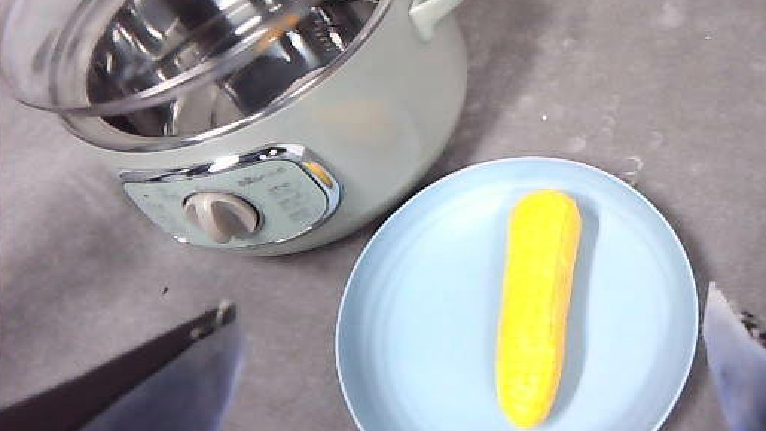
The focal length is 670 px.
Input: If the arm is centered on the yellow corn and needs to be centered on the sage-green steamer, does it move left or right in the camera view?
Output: left
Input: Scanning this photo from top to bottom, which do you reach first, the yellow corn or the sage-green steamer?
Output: the sage-green steamer
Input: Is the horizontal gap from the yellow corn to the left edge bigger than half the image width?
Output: yes
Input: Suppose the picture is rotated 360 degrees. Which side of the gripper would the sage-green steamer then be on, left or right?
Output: left
